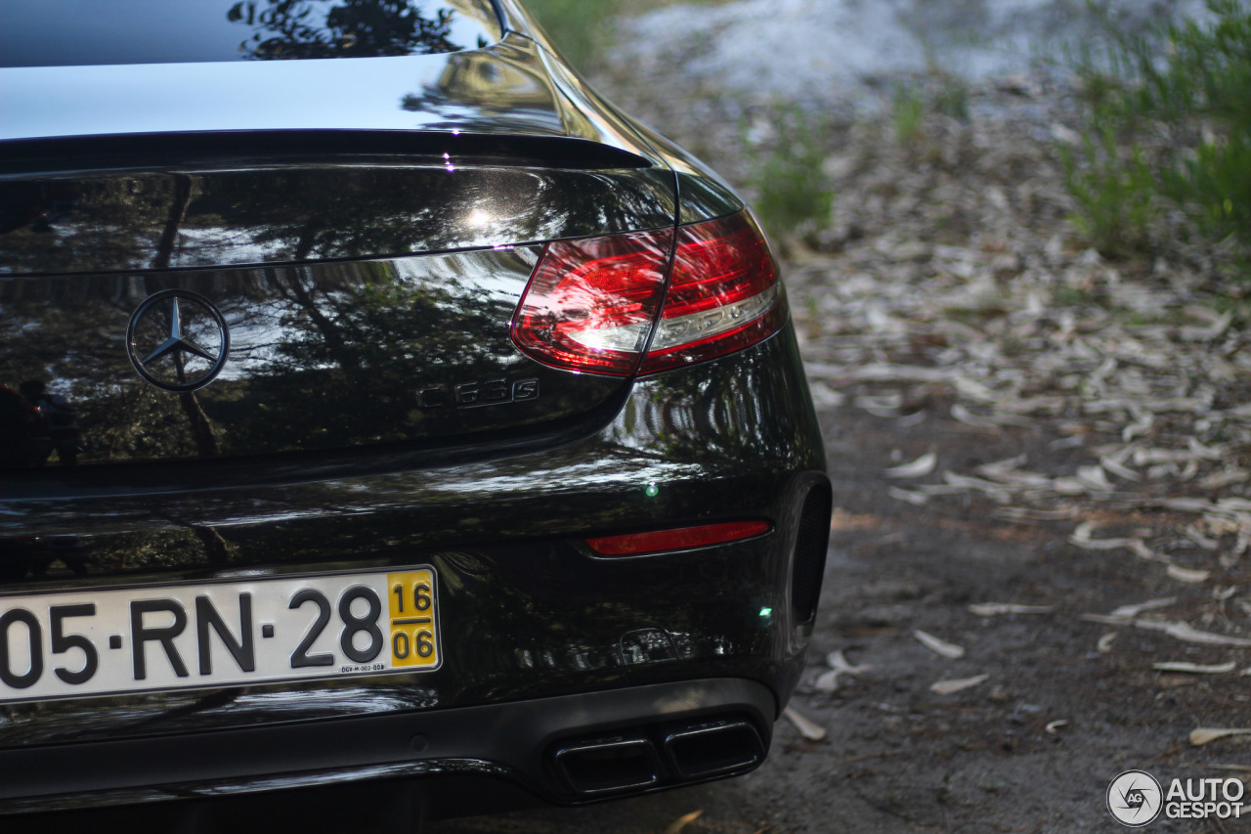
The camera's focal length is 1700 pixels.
Measured across, the yellow license plate sticker at 411,619 comes to 0.04 meters.
In real life, the yellow license plate sticker at 411,619 is about 0.10 meters long.
The direct distance between the dual exhaust outlet at 658,758 and the taillight lens at 629,289 works out to 0.51 meters.
